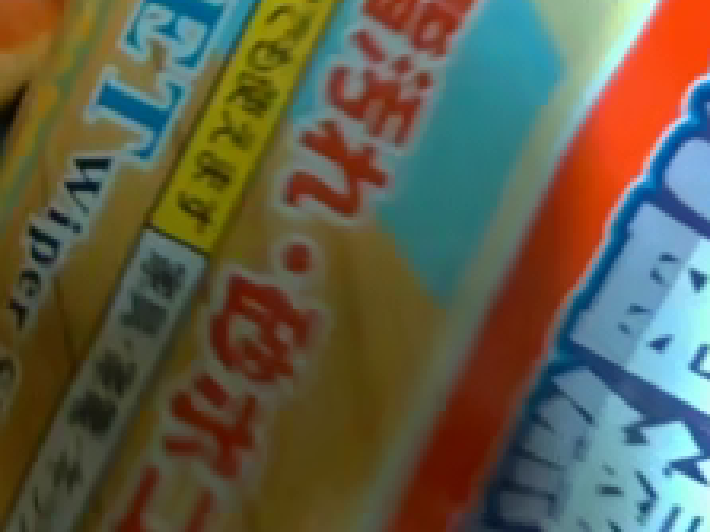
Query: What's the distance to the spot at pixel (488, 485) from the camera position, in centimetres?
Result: Around 8.4 cm
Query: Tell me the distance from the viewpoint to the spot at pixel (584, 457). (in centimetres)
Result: Around 8.6 cm
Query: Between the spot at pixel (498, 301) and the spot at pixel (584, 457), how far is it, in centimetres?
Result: Around 1.5 cm
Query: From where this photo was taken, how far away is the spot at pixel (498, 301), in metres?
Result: Around 0.083 m
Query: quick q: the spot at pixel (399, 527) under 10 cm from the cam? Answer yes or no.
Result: Yes
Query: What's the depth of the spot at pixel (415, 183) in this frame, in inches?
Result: Around 3.2 in
